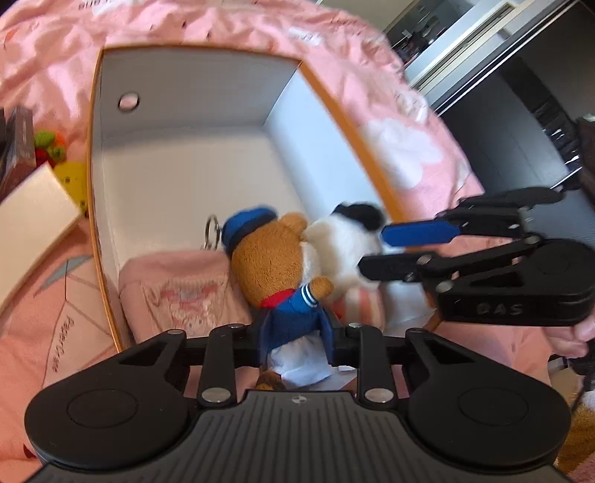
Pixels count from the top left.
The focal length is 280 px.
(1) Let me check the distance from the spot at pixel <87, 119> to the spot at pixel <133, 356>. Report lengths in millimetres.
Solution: 269 mm
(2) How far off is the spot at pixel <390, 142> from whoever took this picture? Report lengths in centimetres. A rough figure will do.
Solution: 33 cm
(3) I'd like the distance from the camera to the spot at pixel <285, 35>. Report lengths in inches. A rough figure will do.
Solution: 22 in
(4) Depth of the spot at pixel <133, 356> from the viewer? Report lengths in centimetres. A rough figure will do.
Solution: 7 cm
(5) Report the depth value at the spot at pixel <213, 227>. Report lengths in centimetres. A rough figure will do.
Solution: 25 cm
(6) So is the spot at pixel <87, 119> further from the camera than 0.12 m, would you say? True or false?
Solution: true
